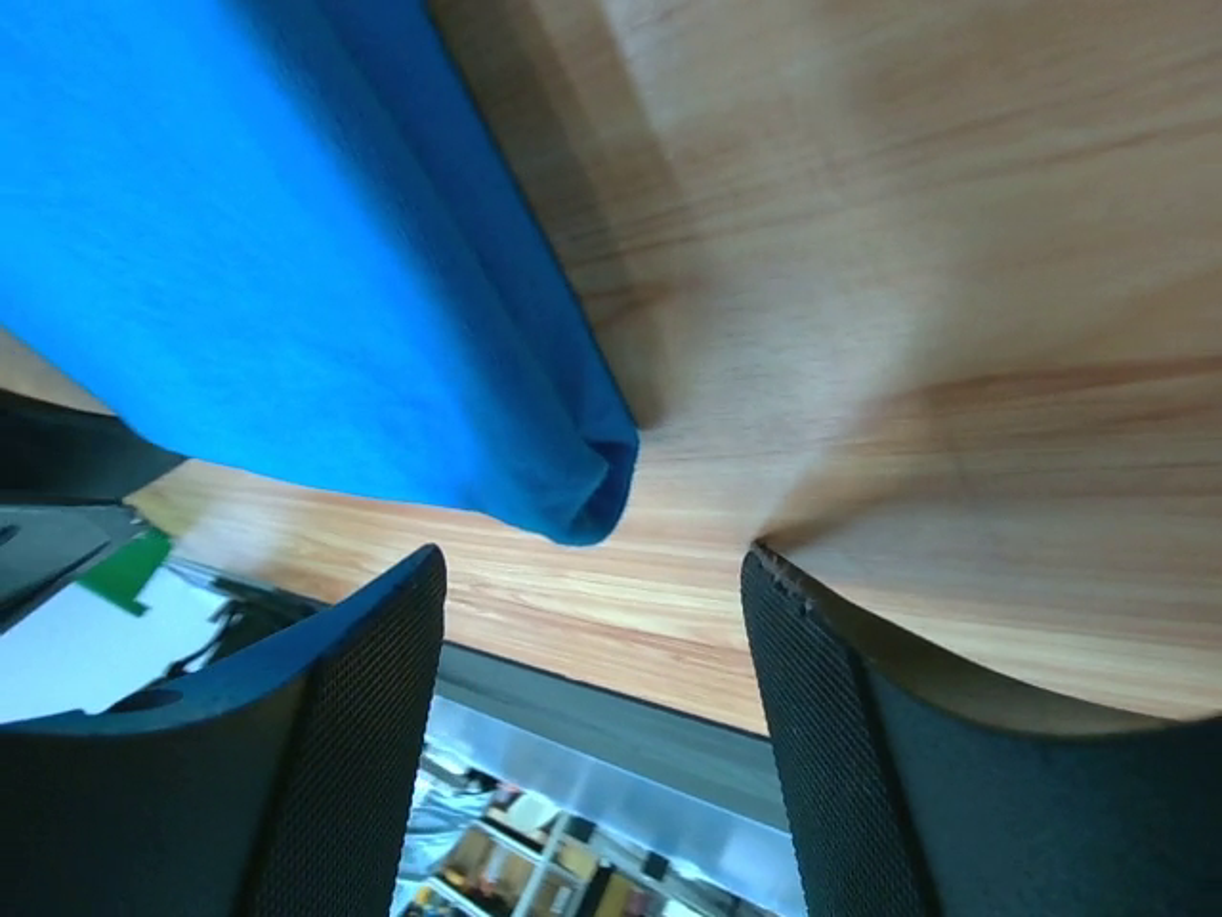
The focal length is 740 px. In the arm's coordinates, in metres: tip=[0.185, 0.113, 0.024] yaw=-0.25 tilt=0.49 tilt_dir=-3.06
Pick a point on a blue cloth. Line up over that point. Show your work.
Blue cloth: at (273, 243)
Where the gripper would land: (628, 500)
Offset right in the image ≈ -0.049 m
Offset up in the image ≈ 0.065 m
Image right, in the arm's axes = (cos(yaw), sin(yaw)) = (cos(-0.25), sin(-0.25)) = (0.969, -0.247)
Image up, in the arm's axes = (-sin(yaw), cos(yaw)) = (0.247, 0.969)
Move = offset right · image right + offset up · image up = -0.049 · (0.969, -0.247) + 0.065 · (0.247, 0.969) = (-0.031, 0.075) m
Goal = tip + move = (0.185, 0.113) + (-0.031, 0.075) = (0.154, 0.188) m
Length of the move = √((-0.031)² + 0.075²) = 0.081 m
Lined up already (within 0.02 m)? 0.081 ≥ 0.02, so no
